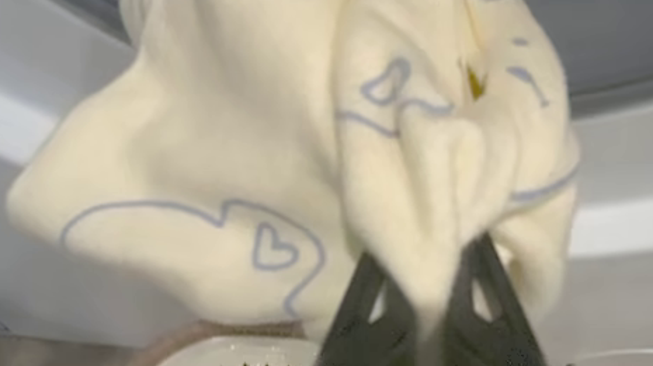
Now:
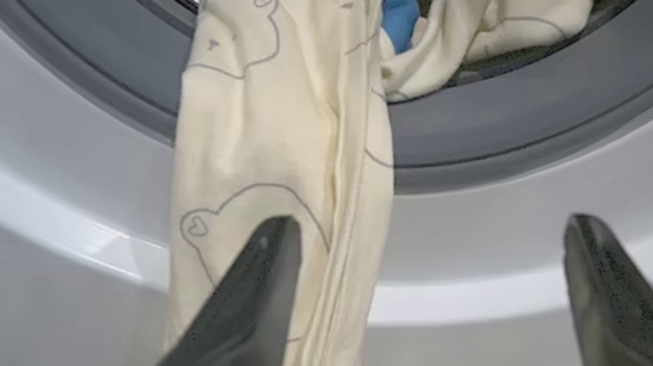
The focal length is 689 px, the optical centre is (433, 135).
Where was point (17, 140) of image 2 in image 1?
[28, 74]
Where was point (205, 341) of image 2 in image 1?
on the gripper
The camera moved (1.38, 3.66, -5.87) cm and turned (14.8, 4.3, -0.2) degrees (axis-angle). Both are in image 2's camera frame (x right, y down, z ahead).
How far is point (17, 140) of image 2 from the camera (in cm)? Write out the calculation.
Match in image 1: (28, 74)
Lens distortion: small
Corrected for the turn = (28, 74) rotated by (-14.8, -4.3, 0.2) degrees = (-50, 253)
Shift in y = 253 - 140 = 113 px
Pixels from centre = 253 - 135 = 118 px
Depth = (focal length · move down - pixels from centre · move ahead) / shift = (689 · 3.66 - 118 · (-5.87)) / 113 = (2521.74 - (-692.66)) / 113 = 3214.4 / 113 = 28.4 cm
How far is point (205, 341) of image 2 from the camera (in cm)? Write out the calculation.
Match in image 1: it moves with the camera, so can't triangulate
Depth ≈ 8.0 cm
